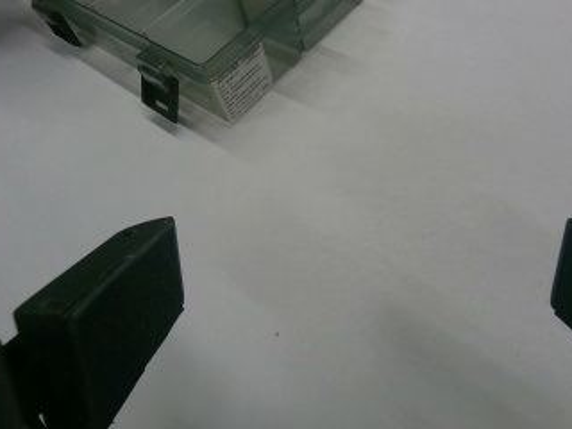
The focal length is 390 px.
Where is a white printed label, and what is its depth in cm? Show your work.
Position in the image: (245, 83)
Edges: (222, 104), (267, 63)
Size in pixels = sqrt((267 - 222)^2 + (104 - 63)^2) = 61 px
Real size ≈ 3.3 cm
Distance from the camera = focal length * real size / size in pixels = 390 * 3.3 / 61 = 21.1 cm
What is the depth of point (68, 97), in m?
0.243
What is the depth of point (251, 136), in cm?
20.8
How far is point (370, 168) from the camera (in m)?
0.189
